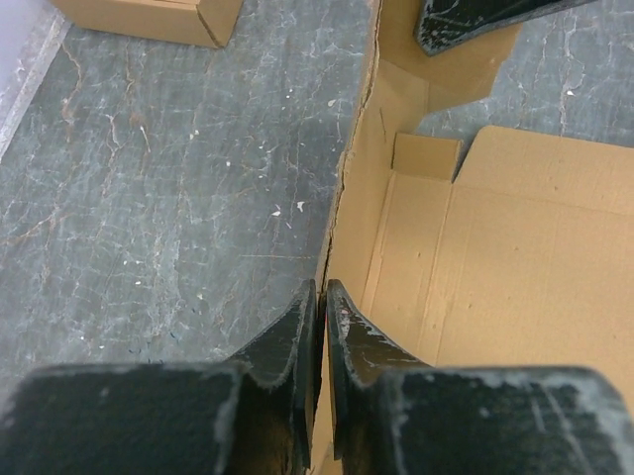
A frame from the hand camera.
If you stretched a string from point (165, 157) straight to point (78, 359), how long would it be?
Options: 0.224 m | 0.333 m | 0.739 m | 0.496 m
0.224 m

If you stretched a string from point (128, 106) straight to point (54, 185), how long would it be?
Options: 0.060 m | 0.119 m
0.119 m

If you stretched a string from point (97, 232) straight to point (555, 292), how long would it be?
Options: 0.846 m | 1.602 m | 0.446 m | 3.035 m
0.446 m

